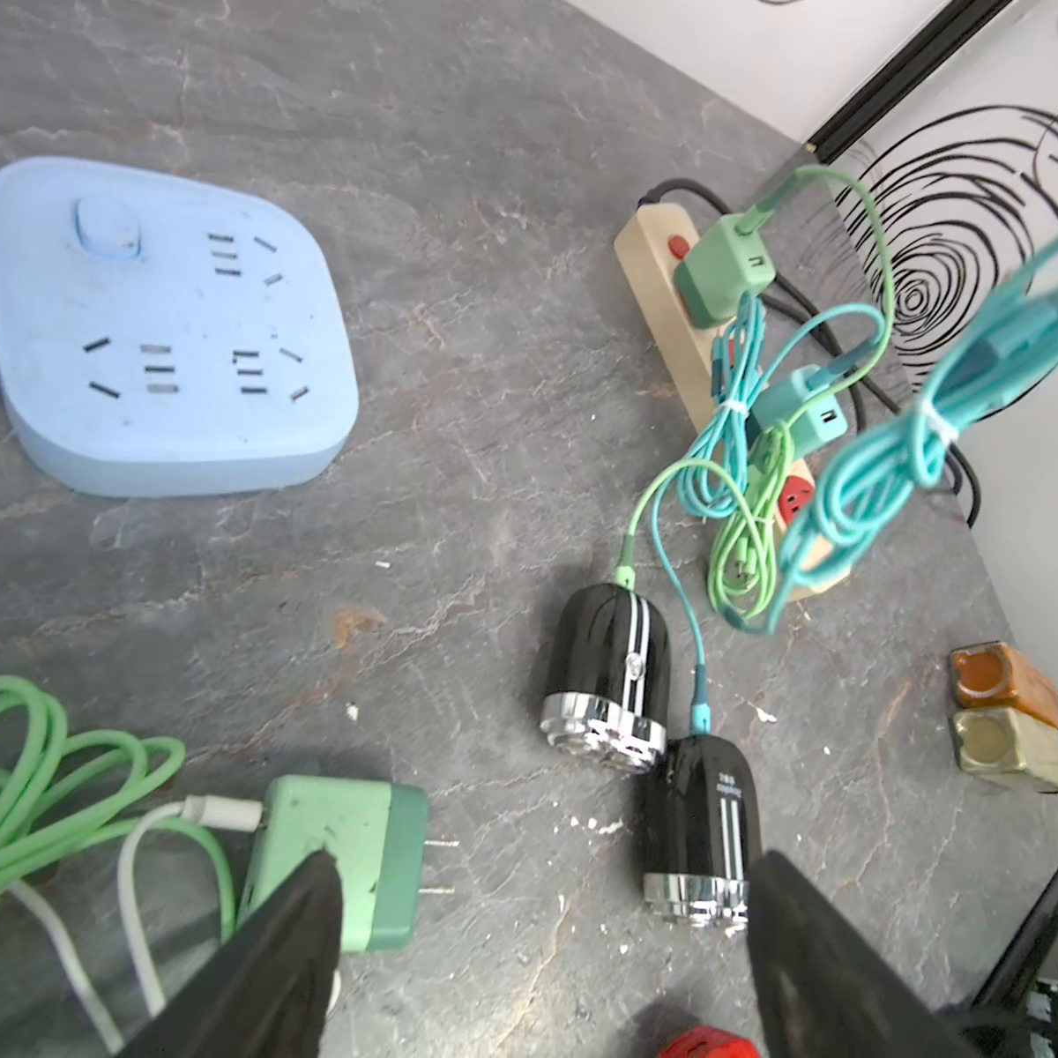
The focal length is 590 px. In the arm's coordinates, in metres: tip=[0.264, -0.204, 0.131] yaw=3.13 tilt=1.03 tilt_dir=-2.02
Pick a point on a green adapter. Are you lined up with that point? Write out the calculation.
Green adapter: pixel (362, 821)
Going straight down, the gripper lands at: (321, 846)
Gap right in the picture ~ 0.003 m
Gap up in the picture ~ 0.007 m
Picture right, in the arm's axes = (cos(yaw), sin(yaw)) = (cos(3.13), sin(3.13)) = (-1.000, 0.012)
Picture up, in the arm's axes = (-sin(yaw), cos(yaw)) = (-0.012, -1.000)
Move = gap right * picture right + gap up * picture up = 0.003 * (-1.000, 0.012) + 0.007 * (-0.012, -1.000) = (-0.003, -0.007) m
New position = tip + move = (0.264, -0.204) + (-0.003, -0.007) = (0.261, -0.211) m
Distance to move = sqrt((-0.003)**2 + (-0.007)**2) = 0.008 m
Lined up (within 0.02 m)? 0.008 < 0.02, so yes
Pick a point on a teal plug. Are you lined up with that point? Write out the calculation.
Teal plug: pixel (779, 402)
Going straight down, the gripper lands at: (321, 846)
Gap right in the picture ~ 0.195 m
Gap up in the picture ~ 0.200 m
Picture right, in the arm's axes = (cos(yaw), sin(yaw)) = (cos(3.13), sin(3.13)) = (-1.000, 0.012)
Picture up, in the arm's axes = (-sin(yaw), cos(yaw)) = (-0.012, -1.000)
Move = gap right * picture right + gap up * picture up = 0.195 * (-1.000, 0.012) + 0.200 * (-0.012, -1.000) = (-0.197, -0.198) m
New position = tip + move = (0.264, -0.204) + (-0.197, -0.198) = (0.067, -0.402) m
Distance to move = sqrt((-0.197)**2 + (-0.198)**2) = 0.279 m
Lined up (within 0.02 m)? 0.279 >= 0.02, so no
